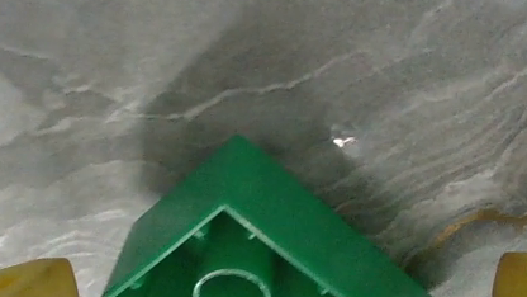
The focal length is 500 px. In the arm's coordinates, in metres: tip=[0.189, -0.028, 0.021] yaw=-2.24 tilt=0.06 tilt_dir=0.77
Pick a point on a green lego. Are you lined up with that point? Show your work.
Green lego: pixel (238, 269)
Going straight down, the gripper lands at: (287, 280)
Gap right in the picture: about -0.008 m
Gap up in the picture: about 0.012 m
Picture right, in the arm's axes = (cos(yaw), sin(yaw)) = (cos(-2.24), sin(-2.24)) = (-0.620, -0.784)
Picture up, in the arm's axes = (-sin(yaw), cos(yaw)) = (0.784, -0.620)
Move = gap right * picture right + gap up * picture up = -0.008 * (-0.620, -0.784) + 0.012 * (0.784, -0.620) = (0.014, -0.001) m
Goal = tip + move = (0.189, -0.028) + (0.014, -0.001) = (0.203, -0.029) m
Length of the move = sqrt(0.014^2 + (-0.001)^2) = 0.014 m
Lined up (within 0.02 m)? 0.014 < 0.02, so yes
